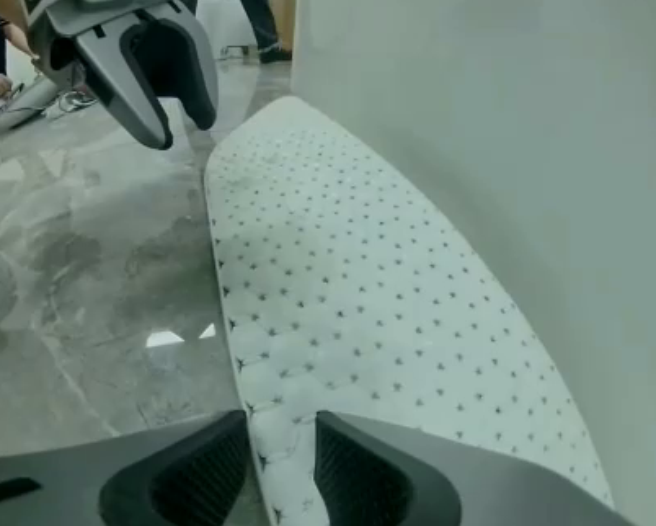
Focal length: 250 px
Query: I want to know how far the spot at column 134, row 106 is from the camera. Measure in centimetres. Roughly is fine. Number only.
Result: 12
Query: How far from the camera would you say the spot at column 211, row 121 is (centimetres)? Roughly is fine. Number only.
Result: 18
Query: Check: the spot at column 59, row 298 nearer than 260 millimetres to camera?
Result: yes
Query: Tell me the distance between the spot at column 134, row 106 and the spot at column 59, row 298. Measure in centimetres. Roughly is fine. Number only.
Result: 15
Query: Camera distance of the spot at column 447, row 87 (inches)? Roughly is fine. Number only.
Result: 9
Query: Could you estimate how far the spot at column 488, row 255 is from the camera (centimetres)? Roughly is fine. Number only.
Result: 22
